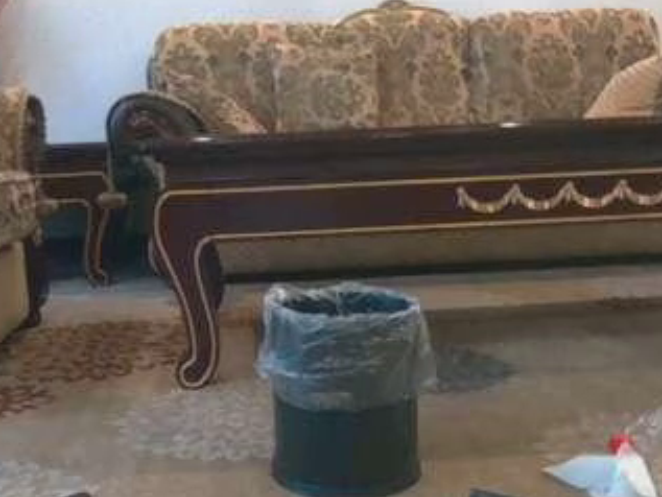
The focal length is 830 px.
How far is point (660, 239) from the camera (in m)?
2.79
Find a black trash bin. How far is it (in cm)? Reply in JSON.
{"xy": [345, 356], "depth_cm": 112.3}
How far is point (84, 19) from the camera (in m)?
3.53
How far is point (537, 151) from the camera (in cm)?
163.3
